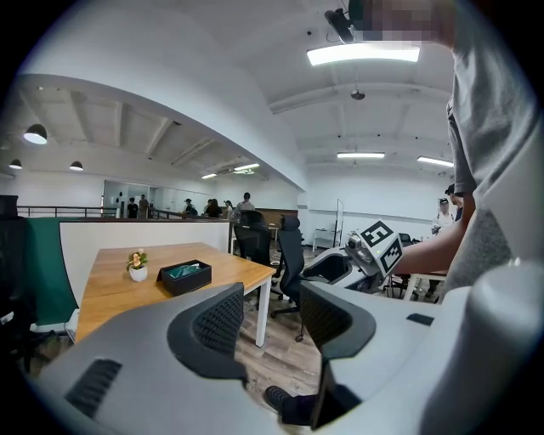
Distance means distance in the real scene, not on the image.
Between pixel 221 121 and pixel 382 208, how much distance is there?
4.90 meters

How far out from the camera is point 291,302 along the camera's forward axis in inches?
59.21

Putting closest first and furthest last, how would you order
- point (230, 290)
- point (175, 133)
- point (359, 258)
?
point (230, 290) < point (359, 258) < point (175, 133)

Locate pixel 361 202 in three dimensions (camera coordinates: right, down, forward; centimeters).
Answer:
(305.5, -51.7, 378.6)

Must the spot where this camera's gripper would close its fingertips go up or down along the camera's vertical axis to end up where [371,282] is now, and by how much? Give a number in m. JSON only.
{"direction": "down", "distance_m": 0.072}

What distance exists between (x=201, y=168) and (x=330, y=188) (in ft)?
20.28

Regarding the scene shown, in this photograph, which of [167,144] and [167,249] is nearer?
[167,249]

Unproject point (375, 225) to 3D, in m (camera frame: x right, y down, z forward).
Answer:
(0.214, 0.016, 0.221)

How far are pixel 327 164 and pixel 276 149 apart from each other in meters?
2.45

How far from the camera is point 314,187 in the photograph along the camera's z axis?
15.060 ft

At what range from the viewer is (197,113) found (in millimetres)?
1141

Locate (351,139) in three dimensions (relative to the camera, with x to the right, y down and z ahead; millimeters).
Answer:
(2286, -2240, 2962)

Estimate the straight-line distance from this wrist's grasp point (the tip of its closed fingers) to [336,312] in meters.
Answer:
0.06

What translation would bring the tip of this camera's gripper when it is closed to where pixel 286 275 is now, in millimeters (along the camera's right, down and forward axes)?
(144, 520, 1082)

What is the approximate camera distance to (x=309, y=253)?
12.508 ft

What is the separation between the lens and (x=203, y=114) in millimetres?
1208

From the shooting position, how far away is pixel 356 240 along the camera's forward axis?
230mm

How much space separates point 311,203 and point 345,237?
5.624 ft

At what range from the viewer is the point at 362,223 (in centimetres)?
372.7

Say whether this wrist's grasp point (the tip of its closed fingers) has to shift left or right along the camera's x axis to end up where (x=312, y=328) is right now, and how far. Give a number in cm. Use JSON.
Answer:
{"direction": "right", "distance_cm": 2.1}

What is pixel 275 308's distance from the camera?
4.489ft

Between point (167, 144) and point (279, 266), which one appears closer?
point (279, 266)

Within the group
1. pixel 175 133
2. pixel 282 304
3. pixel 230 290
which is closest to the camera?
pixel 230 290

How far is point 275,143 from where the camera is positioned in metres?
2.67

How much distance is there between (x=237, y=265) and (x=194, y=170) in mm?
6831

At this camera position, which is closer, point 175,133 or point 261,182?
point 175,133

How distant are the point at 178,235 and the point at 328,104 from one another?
3.50m
